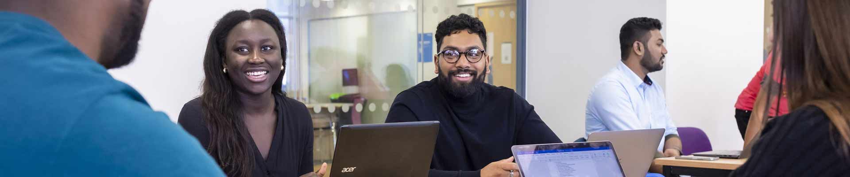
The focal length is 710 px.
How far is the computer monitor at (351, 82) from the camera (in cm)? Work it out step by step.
Edges: (350, 68), (351, 94)
Physical size ~ 16.3 cm
Size in the image = sqrt((351 - 350)**2 + (94 - 68)**2) = 26 px
Distance = focal length * physical size / size in the image = 710 * 16.3 / 26 = 445.1 cm
